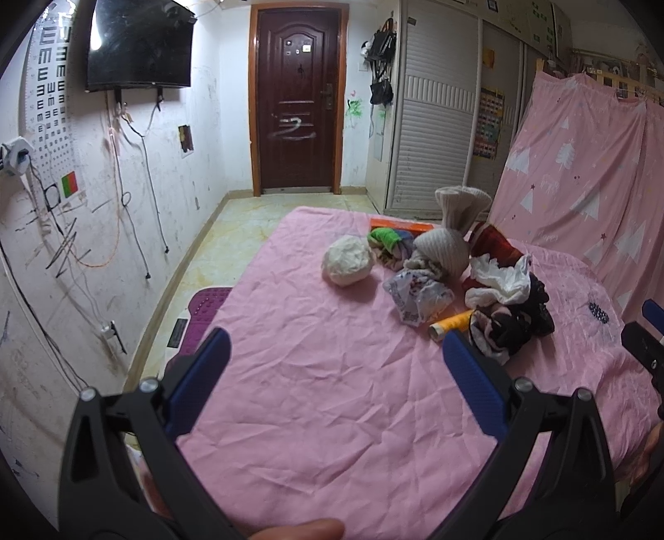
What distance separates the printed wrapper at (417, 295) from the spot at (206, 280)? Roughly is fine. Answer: 5 ft
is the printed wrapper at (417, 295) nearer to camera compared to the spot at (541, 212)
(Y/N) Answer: Y
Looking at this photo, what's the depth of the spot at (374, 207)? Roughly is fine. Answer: 8 ft
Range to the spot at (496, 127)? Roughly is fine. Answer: 6 ft
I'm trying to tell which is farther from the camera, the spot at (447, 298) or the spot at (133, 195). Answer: The spot at (133, 195)
